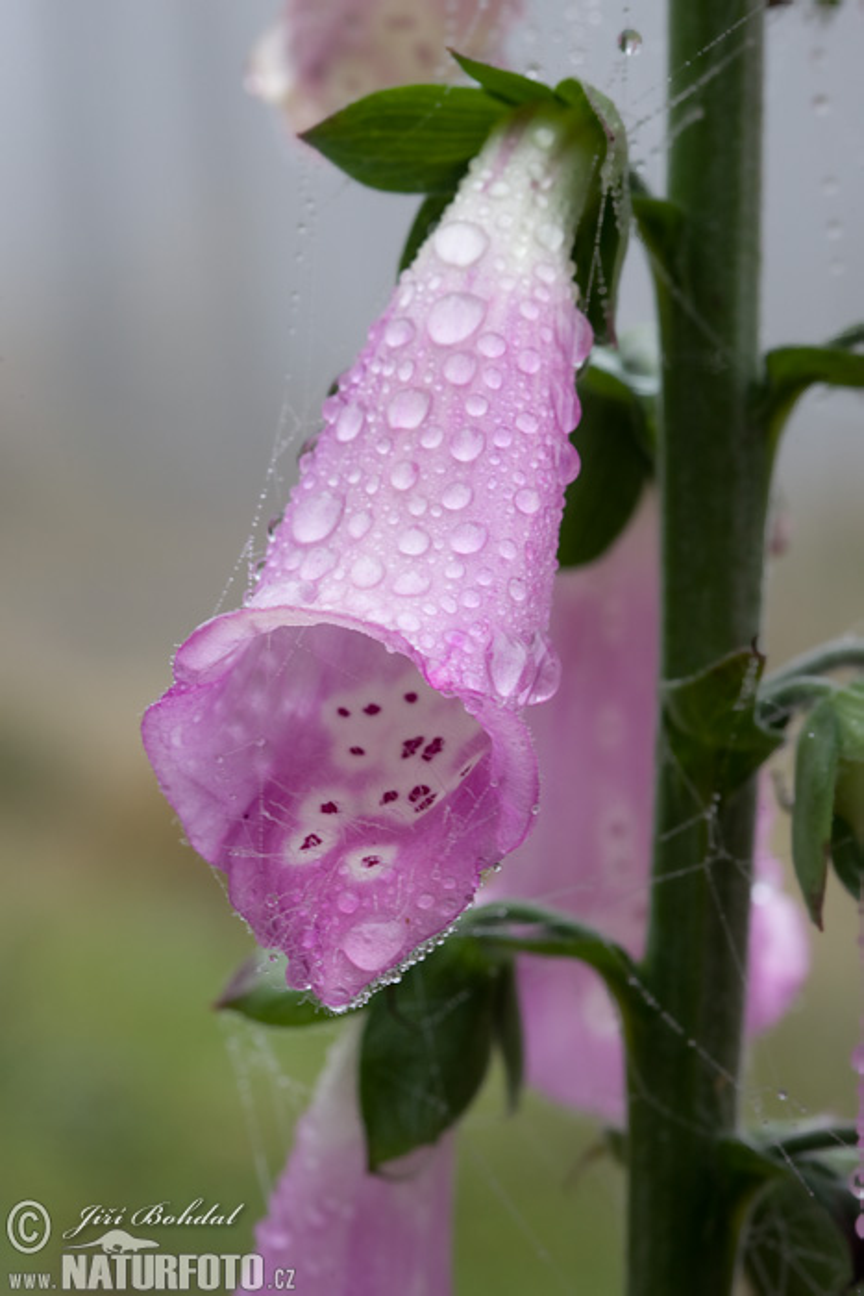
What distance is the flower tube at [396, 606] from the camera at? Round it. 10 cm
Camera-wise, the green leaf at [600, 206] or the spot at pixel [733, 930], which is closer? the green leaf at [600, 206]
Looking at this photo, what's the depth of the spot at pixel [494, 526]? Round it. 11 cm
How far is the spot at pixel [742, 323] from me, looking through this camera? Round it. 14 cm
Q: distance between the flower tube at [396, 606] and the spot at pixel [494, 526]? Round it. 1 cm
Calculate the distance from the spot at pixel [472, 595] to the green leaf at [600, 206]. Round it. 3 cm
